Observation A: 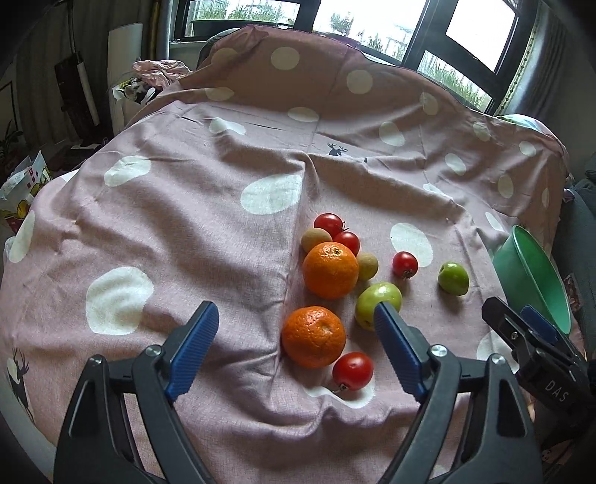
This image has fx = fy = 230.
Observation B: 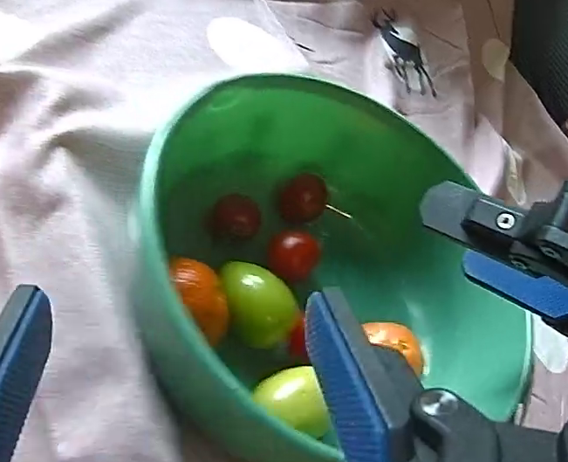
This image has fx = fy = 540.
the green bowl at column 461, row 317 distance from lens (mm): 293
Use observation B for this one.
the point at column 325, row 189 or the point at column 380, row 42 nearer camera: point at column 325, row 189
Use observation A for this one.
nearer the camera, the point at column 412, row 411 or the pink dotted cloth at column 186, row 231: point at column 412, row 411
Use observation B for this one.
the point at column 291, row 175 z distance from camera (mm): 323
